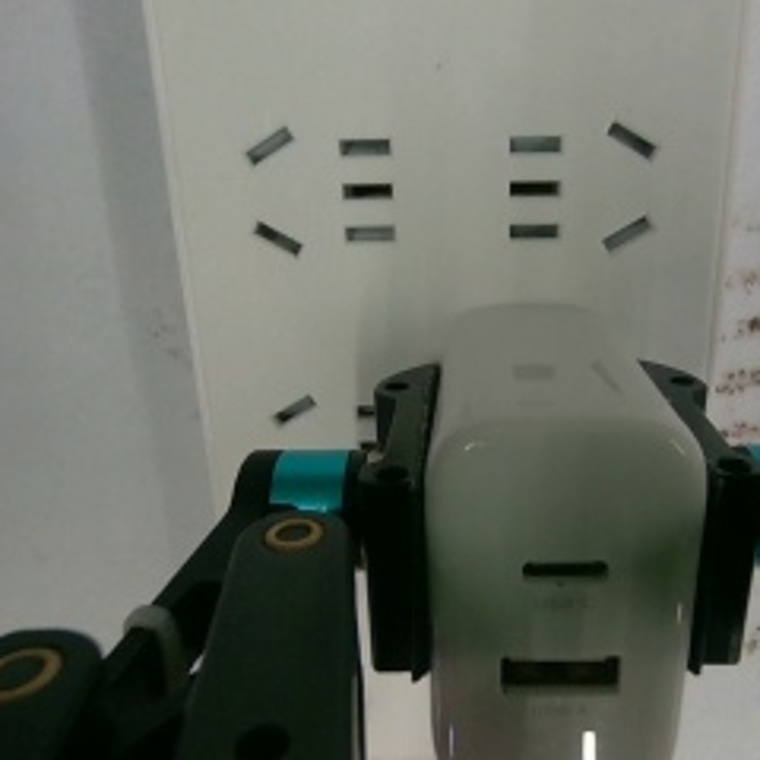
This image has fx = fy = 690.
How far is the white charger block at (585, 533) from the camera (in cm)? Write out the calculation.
Actual size: about 2.9 cm
Endpoints: (429, 533), (701, 533)
Apparent size = 701 - 429 = 272 px
Depth = focal length * actual size / apparent size = 690 * 2.9 / 272 = 7.4 cm
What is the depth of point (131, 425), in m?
0.148
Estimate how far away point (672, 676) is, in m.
0.079
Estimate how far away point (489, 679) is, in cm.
7.8
